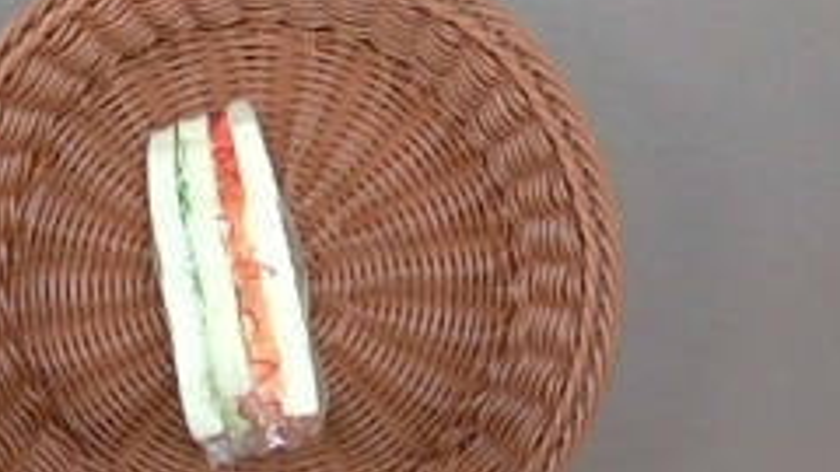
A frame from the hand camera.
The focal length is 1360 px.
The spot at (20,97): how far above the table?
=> 41 millimetres
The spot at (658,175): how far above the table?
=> 0 millimetres
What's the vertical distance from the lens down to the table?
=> 606 millimetres
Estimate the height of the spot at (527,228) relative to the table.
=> 24 millimetres
